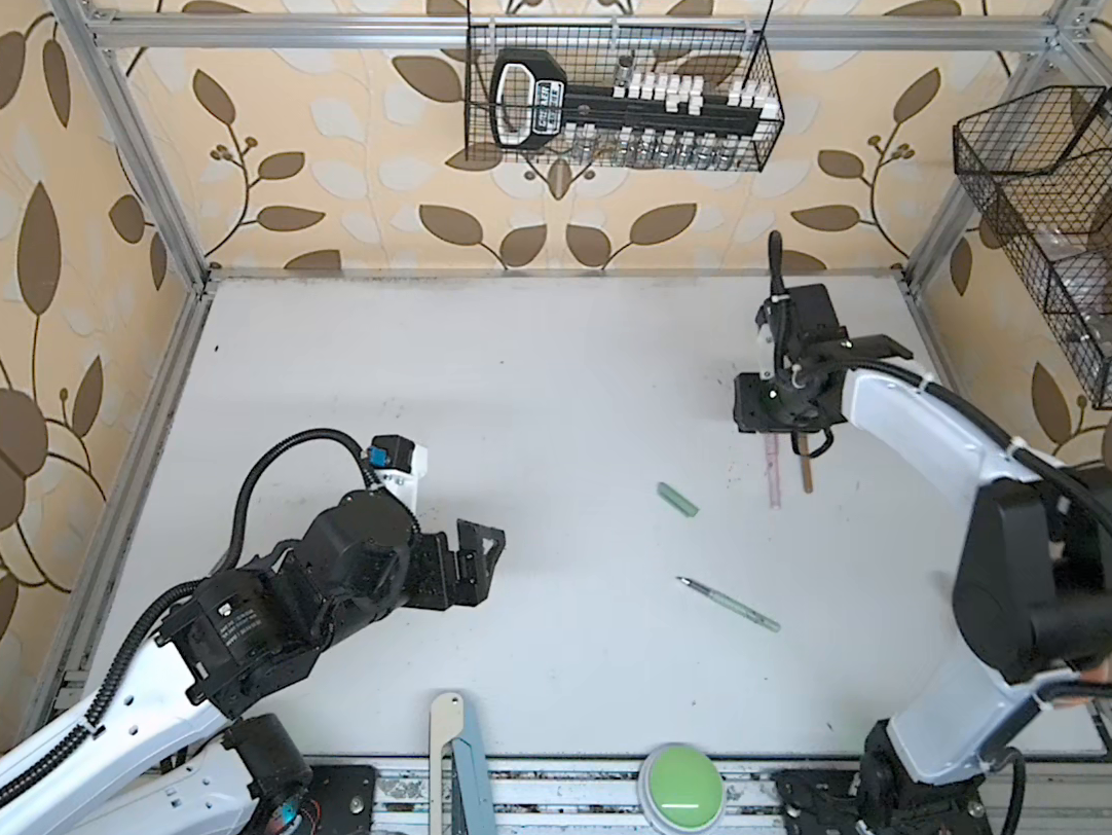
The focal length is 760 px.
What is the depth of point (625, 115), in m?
0.853
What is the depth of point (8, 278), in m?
0.833
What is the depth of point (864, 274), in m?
1.234
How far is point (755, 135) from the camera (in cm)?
86.1
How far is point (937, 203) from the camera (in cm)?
115.1
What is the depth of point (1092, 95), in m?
0.830
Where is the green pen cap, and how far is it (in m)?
(664, 489), 0.972 m
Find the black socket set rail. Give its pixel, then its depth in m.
(534, 103), 0.847 m
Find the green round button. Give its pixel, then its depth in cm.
(683, 791), 74.7 cm
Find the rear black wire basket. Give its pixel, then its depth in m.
(555, 81), 0.827 m
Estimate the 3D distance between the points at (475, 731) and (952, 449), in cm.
55.1
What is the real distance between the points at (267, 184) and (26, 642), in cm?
66.6
